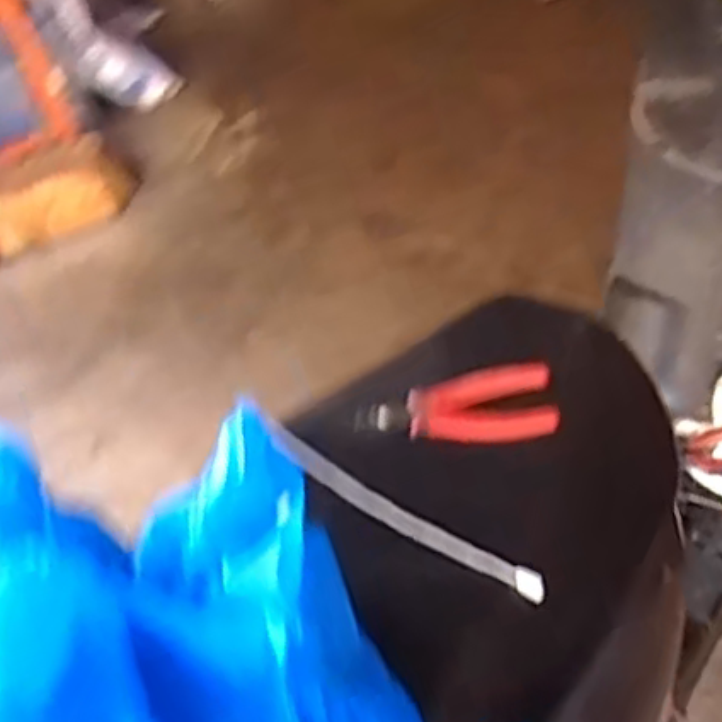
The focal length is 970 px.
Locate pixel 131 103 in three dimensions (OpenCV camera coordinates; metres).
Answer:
(-0.618, -0.705, 2.799)

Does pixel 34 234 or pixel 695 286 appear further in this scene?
pixel 34 234

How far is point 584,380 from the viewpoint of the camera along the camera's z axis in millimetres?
698

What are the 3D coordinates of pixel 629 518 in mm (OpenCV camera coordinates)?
(181, 106, 636)

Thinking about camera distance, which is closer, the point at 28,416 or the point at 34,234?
the point at 28,416

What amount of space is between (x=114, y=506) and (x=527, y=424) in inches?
51.13

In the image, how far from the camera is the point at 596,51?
107.41 inches

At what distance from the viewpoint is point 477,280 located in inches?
77.28

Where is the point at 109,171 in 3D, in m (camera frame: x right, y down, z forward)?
(-0.586, -0.447, 2.415)

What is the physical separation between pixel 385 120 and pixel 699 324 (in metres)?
1.603

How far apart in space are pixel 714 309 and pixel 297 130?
5.487 ft

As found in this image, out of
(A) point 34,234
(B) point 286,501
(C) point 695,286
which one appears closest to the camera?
(B) point 286,501

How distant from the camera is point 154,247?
2368mm

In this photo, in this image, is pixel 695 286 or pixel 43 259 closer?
pixel 695 286

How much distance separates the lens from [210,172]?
96.57 inches

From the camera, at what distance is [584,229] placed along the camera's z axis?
1.964 meters

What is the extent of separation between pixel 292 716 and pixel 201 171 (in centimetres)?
214.2

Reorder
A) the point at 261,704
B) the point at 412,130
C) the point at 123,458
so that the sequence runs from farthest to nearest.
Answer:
1. the point at 412,130
2. the point at 123,458
3. the point at 261,704

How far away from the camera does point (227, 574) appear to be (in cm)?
47.2

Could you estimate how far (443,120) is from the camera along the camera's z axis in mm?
2649

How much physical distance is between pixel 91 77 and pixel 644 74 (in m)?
1.903

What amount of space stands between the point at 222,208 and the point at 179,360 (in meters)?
0.590

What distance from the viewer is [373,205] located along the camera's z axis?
2.183m
